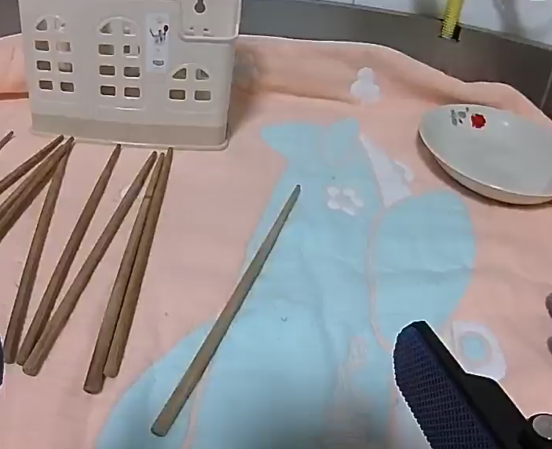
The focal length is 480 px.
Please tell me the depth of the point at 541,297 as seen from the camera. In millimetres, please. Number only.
335
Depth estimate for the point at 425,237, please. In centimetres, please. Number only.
37.8
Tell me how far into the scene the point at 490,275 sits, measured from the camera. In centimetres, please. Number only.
34.9
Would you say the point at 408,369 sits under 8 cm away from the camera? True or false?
false
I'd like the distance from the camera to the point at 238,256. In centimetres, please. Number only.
33.3
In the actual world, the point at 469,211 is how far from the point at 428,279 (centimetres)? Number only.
11.2
